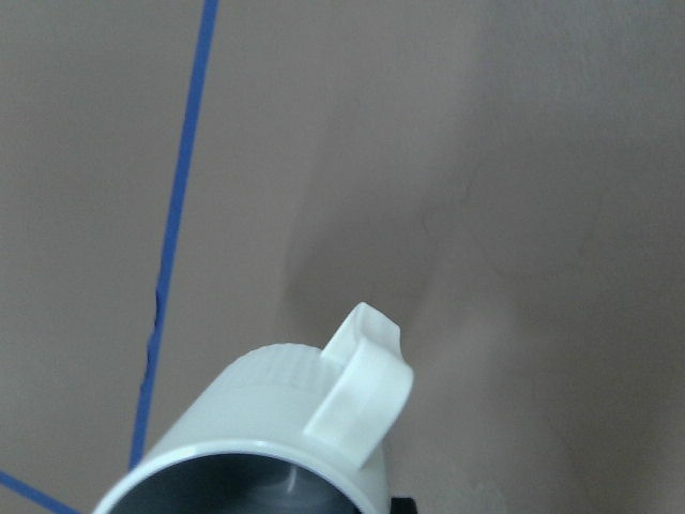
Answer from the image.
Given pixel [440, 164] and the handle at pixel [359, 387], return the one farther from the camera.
Pixel [440, 164] is farther.
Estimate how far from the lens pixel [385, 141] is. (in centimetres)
27.1 centimetres from the camera.
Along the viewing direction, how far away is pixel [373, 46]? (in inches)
It's 10.6 inches away.
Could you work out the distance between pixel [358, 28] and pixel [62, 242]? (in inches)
Close to 9.8 inches.
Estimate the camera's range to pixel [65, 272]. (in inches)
13.8 inches, roughly.
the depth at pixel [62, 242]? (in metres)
It's 0.350 metres away.
